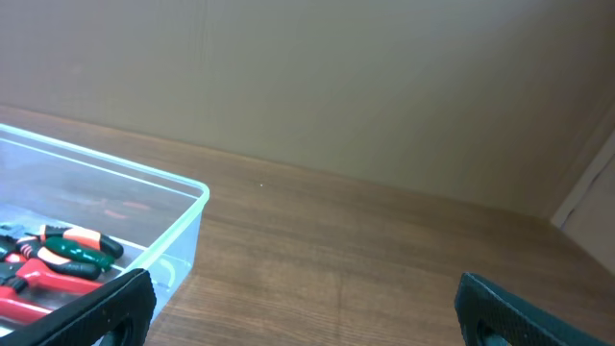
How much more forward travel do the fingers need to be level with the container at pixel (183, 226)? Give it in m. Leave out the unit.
0.136
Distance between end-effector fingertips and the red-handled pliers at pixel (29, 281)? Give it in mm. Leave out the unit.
300
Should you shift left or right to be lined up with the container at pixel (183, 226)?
left
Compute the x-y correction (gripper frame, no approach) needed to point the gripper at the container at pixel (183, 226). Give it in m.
0.098 left, then 0.072 down
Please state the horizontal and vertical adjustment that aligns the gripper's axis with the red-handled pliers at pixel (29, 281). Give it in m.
0.239 left, then 0.126 down
